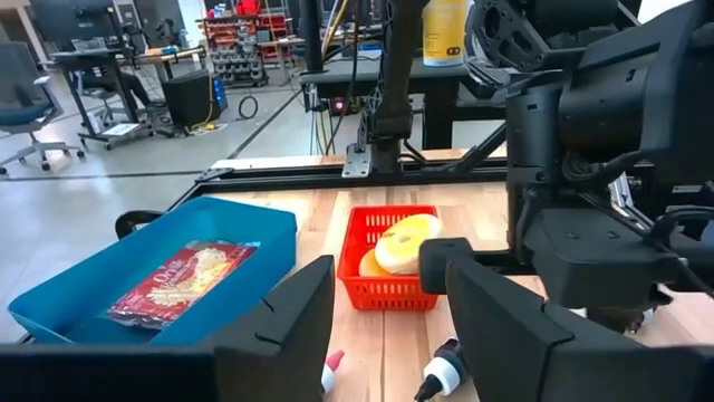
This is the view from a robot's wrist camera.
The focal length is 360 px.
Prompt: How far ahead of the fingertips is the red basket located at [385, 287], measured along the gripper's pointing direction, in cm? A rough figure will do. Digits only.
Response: 23

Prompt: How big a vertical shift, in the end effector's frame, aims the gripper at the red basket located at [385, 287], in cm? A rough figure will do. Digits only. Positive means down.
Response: 15

